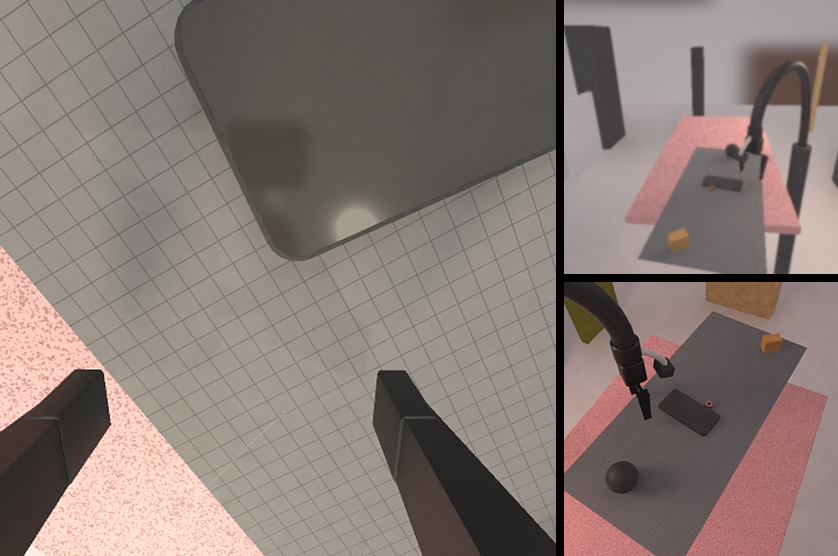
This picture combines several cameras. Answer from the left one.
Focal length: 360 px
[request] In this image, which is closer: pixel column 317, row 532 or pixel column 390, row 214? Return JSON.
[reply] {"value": "pixel column 390, row 214"}
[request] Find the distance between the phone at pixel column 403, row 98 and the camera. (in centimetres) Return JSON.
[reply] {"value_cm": 9.2}
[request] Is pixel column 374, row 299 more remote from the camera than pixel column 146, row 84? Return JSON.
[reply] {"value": true}
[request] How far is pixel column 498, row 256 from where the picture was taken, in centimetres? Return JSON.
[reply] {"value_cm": 11.5}
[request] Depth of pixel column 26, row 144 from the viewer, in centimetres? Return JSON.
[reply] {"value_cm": 10.2}
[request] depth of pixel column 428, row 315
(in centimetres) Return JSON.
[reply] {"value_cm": 12.1}
